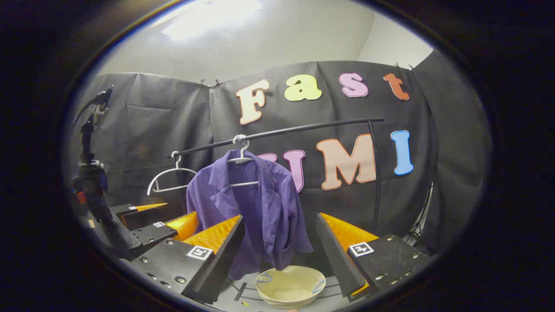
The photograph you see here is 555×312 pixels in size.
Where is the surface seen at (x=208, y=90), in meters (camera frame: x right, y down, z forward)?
(-0.605, -0.683, 0.942)

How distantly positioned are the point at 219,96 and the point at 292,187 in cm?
98.9

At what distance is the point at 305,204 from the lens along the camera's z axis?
0.768 metres

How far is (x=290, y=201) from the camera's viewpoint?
0.492m

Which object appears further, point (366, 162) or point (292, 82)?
point (292, 82)

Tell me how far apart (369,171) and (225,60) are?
1.469 meters

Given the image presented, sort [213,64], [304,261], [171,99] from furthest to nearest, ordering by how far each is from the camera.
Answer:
[213,64]
[304,261]
[171,99]

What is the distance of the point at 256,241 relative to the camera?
0.459 meters

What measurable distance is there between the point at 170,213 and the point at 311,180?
0.909 meters

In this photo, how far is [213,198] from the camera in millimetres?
369

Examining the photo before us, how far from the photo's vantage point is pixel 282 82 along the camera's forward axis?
83.0cm

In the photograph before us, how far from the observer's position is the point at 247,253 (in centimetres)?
40.9

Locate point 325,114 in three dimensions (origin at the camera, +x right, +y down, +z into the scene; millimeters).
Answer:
(272, -301, 733)

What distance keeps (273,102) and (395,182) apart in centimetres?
97.6

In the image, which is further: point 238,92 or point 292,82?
point 238,92

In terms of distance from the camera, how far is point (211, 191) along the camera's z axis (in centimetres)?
37.1

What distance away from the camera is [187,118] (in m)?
0.706
